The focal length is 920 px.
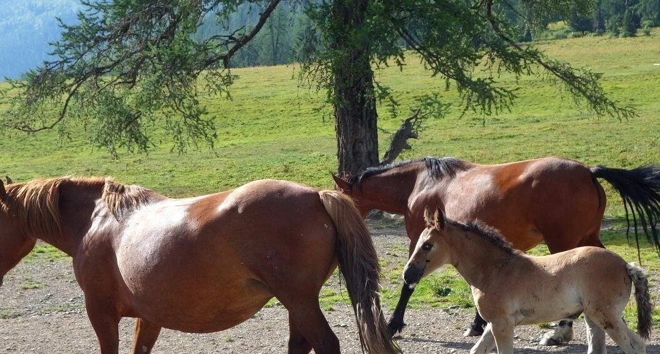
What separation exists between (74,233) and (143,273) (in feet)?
3.79

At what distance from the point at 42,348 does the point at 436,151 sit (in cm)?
2495

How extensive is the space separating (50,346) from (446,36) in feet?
33.1

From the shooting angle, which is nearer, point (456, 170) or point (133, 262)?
point (133, 262)

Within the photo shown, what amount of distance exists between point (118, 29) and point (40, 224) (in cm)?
1172

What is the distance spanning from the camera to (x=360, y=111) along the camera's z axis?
64.7 feet

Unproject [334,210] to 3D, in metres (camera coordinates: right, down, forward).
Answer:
(0.04, 0.25, 6.91)

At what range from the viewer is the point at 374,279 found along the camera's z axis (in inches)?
269

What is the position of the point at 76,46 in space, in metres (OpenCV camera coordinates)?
(-5.35, -2.75, 19.49)

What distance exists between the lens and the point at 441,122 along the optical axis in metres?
45.8

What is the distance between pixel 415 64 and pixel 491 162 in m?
45.4

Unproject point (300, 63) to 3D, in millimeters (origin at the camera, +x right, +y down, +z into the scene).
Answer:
(-665, -2567, 20976)

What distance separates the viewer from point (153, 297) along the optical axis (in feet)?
23.9

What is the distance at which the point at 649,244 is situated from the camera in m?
16.2

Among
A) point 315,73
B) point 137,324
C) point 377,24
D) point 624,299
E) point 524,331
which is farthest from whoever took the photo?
point 315,73

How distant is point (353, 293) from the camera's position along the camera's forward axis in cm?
683

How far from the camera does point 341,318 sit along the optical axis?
11.2 metres

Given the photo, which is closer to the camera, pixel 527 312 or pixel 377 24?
pixel 527 312

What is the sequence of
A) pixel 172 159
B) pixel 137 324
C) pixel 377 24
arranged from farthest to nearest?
pixel 172 159, pixel 377 24, pixel 137 324

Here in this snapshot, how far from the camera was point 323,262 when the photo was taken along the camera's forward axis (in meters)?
6.89

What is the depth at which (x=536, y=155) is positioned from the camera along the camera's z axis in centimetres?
3119

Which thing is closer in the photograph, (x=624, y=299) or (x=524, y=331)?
(x=624, y=299)

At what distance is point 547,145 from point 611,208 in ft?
40.3
